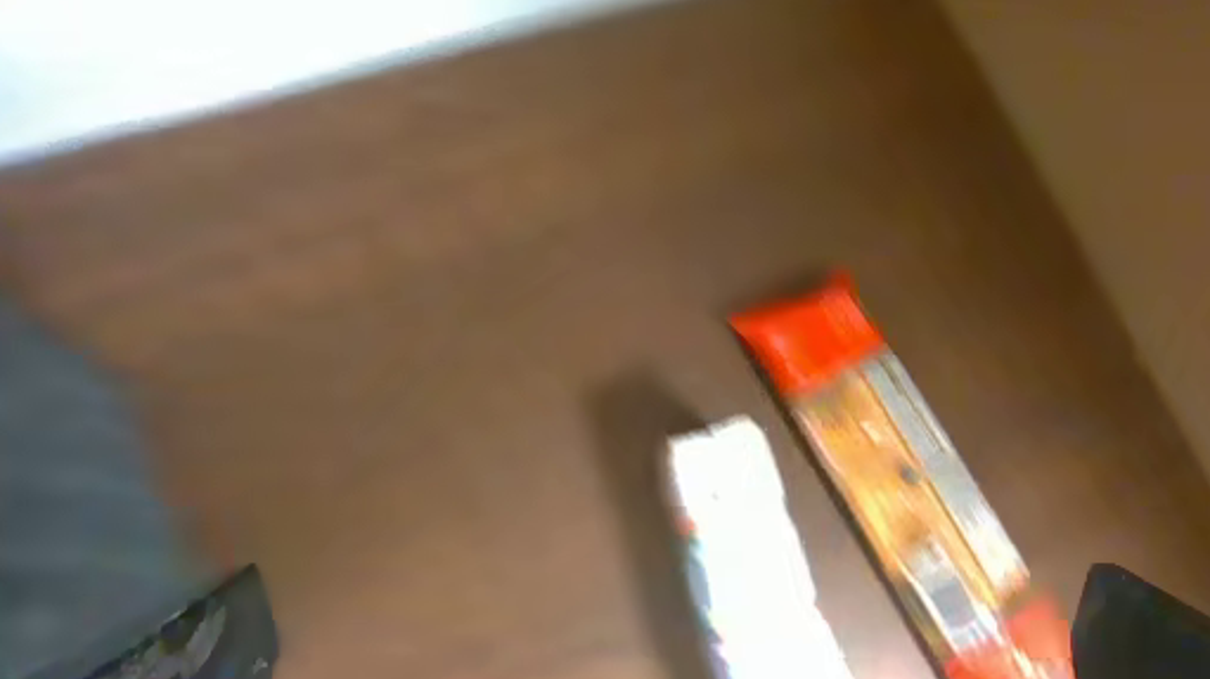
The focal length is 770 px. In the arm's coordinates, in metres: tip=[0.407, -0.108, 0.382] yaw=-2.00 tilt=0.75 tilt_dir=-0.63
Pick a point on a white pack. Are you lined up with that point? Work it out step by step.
White pack: at (747, 587)
Where the gripper would land, going straight down: (567, 573)
Error right in the picture ≈ 0.092 m
Error up in the picture ≈ -0.007 m
Picture right, in the arm's axes = (cos(yaw), sin(yaw)) = (cos(-2.00), sin(-2.00)) = (-0.416, -0.909)
Picture up, in the arm's axes = (-sin(yaw), cos(yaw)) = (0.909, -0.416)
Move = error right × picture right + error up × picture up = 0.092 × (-0.416, -0.909) + (-0.007) × (0.909, -0.416) = (-0.045, -0.081) m
Target = tip + move = (0.407, -0.108) + (-0.045, -0.081) = (0.362, -0.189) m
Distance to move = √((-0.045)² + (-0.081)²) = 0.093 m
Lined up (within 0.02 m)? 0.093 ≥ 0.02, so no
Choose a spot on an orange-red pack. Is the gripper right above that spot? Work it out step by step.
Orange-red pack: at (903, 490)
Where the gripper would land, going straight down: (567, 573)
Error right in the picture ≈ 0.204 m
Error up in the picture ≈ 0.049 m
Picture right, in the arm's axes = (cos(yaw), sin(yaw)) = (cos(-2.00), sin(-2.00)) = (-0.416, -0.909)
Picture up, in the arm's axes = (-sin(yaw), cos(yaw)) = (0.909, -0.416)
Move = error right × picture right + error up × picture up = 0.204 × (-0.416, -0.909) + 0.049 × (0.909, -0.416) = (-0.040, -0.206) m
Target = tip + move = (0.407, -0.108) + (-0.040, -0.206) = (0.367, -0.314) m
Distance to move = √((-0.040)² + (-0.206)²) = 0.210 m
Lined up (within 0.02 m)? 0.210 ≥ 0.02, so no
